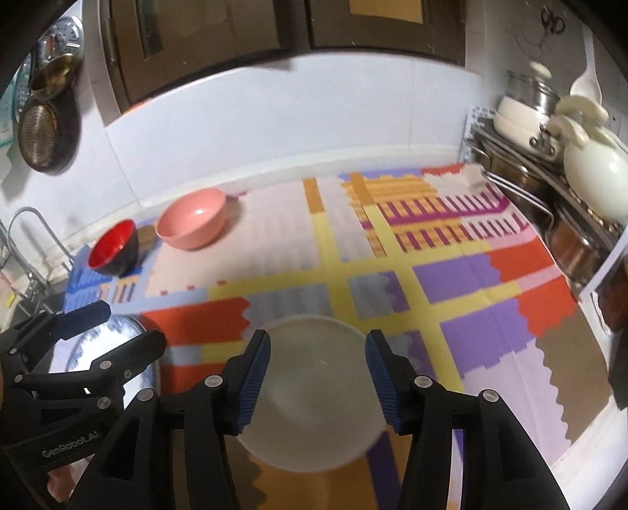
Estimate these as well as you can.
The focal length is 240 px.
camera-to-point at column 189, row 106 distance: 28.4 cm.
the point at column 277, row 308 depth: 26.5 cm.
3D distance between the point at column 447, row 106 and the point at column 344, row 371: 49.2 cm.
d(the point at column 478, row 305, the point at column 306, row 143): 36.8 cm.
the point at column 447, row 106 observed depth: 34.5 cm.
